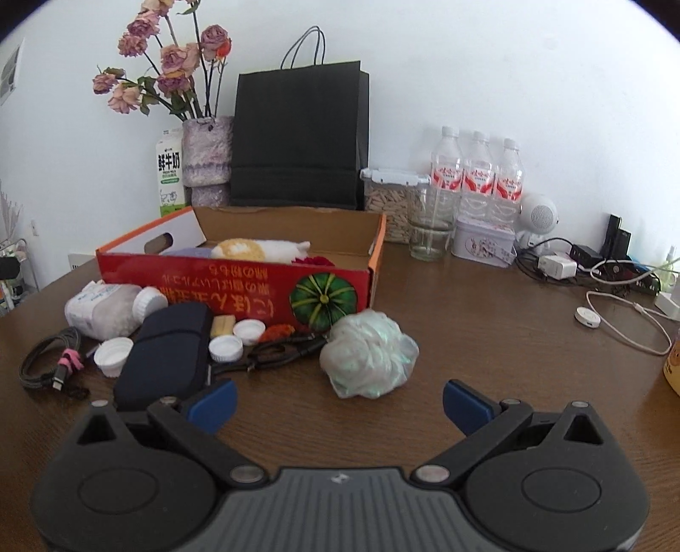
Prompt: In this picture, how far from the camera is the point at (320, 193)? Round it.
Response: Approximately 21 in.

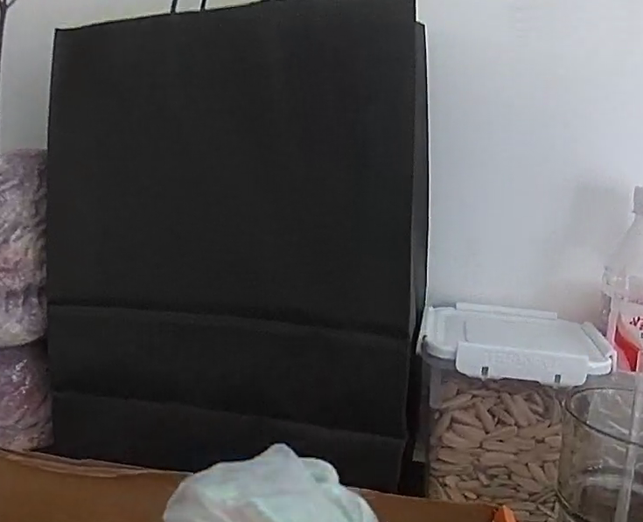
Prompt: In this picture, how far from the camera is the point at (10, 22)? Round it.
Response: Approximately 21 in.

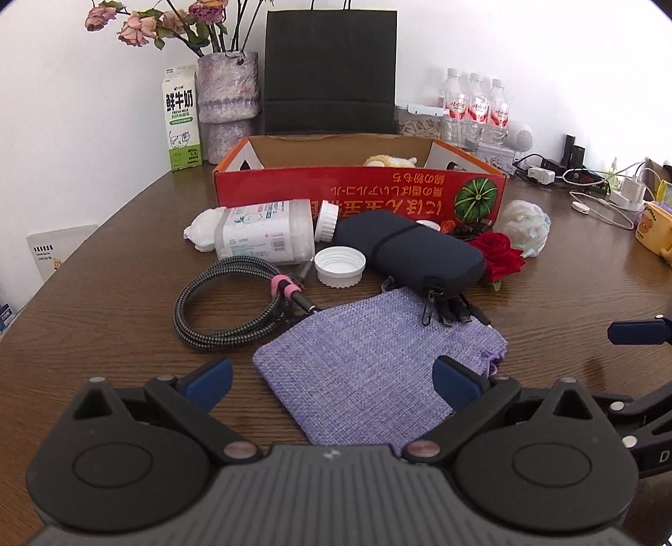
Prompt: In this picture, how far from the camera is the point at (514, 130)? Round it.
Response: Approximately 24 in.

